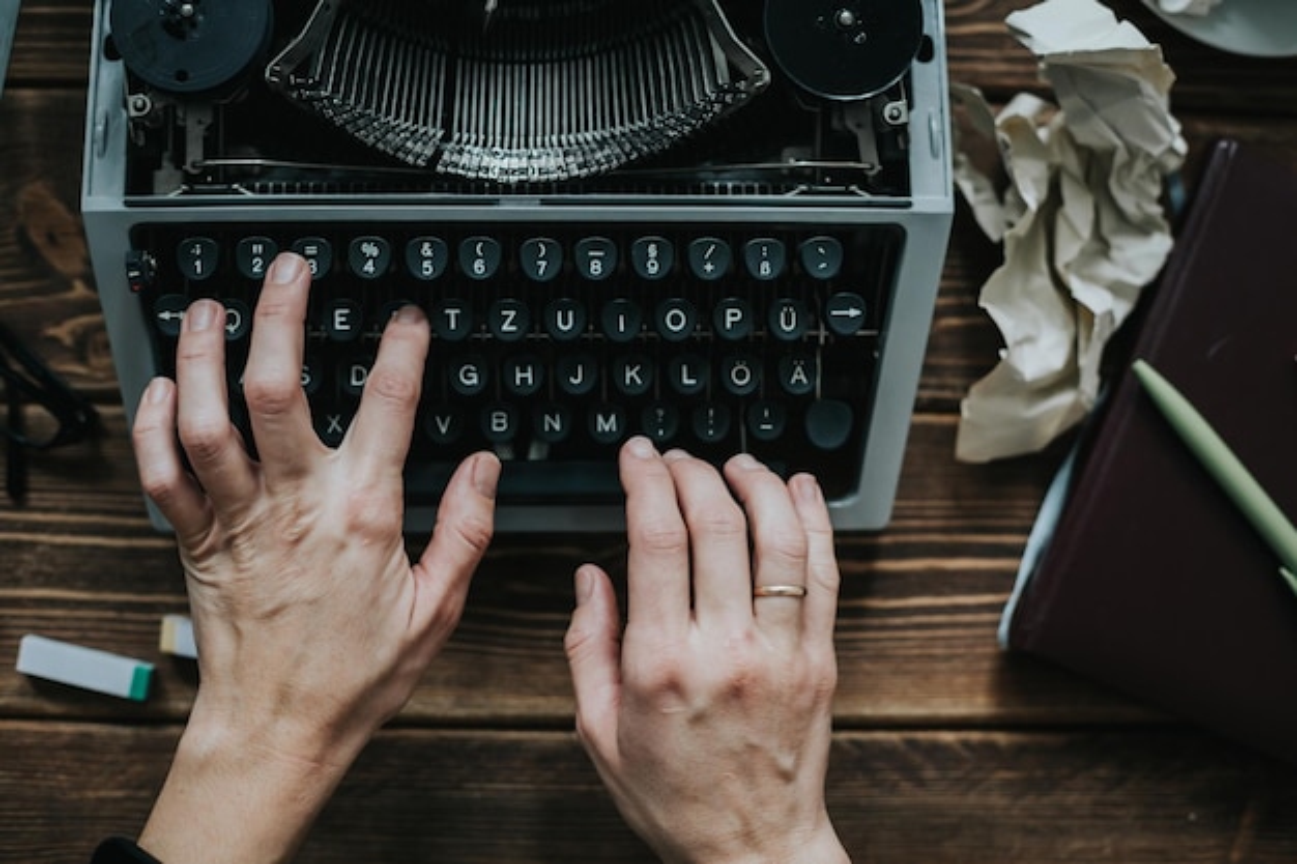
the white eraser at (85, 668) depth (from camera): 85 cm
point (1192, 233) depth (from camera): 85 cm
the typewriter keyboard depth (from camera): 80 cm
